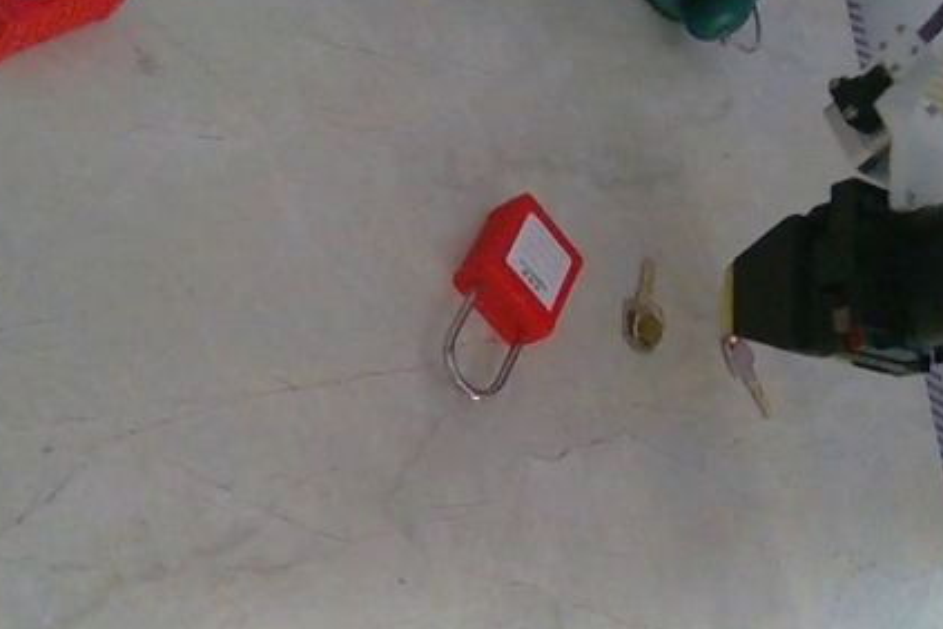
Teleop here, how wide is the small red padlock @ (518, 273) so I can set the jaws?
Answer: Roughly 4.1cm.
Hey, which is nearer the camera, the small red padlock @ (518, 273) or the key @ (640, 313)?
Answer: The small red padlock.
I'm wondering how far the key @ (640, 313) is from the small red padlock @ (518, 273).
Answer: Roughly 10.4cm.
